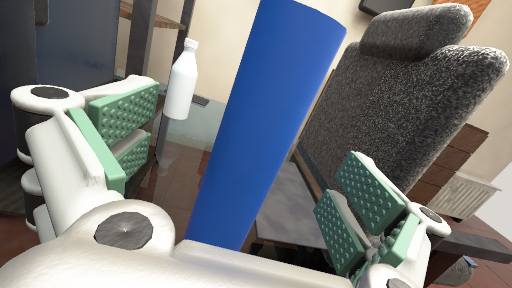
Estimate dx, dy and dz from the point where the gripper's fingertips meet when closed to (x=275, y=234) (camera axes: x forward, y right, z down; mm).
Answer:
(238, 39, 148)

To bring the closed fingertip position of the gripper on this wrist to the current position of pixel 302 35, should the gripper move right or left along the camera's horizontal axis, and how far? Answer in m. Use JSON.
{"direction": "right", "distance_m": 0.024}

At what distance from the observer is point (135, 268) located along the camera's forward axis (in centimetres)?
2.9

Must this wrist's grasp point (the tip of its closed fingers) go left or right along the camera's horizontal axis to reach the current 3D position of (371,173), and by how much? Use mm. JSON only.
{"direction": "right", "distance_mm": 62}

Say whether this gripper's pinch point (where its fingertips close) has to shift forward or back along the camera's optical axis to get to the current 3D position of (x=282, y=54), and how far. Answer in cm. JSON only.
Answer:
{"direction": "back", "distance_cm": 3.9}

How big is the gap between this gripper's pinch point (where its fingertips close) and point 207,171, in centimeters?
2.6

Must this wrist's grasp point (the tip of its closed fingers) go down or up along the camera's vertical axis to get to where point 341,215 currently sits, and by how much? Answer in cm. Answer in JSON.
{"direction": "down", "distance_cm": 3.3}

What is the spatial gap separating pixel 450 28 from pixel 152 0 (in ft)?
2.552

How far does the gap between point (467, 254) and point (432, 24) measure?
2.074 ft

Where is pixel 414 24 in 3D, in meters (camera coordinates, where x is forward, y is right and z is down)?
(0.571, 0.424, -0.319)

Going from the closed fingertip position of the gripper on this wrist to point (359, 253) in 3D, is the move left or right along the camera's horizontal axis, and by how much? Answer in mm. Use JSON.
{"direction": "right", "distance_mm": 53}

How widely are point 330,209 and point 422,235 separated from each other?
0.060 meters

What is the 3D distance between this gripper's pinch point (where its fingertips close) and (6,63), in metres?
0.348

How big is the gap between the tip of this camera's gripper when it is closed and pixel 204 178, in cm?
3.0

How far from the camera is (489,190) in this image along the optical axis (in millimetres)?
2478

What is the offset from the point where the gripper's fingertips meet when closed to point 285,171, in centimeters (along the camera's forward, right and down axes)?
(45.3, 8.5, 6.8)

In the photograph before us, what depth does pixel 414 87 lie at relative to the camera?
548mm

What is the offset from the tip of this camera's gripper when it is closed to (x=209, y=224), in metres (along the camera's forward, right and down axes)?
(0.002, -0.023, 0.042)

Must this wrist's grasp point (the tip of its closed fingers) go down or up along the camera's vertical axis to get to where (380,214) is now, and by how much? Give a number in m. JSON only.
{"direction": "down", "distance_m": 0.023}

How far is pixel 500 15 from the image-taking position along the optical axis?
1.776 metres
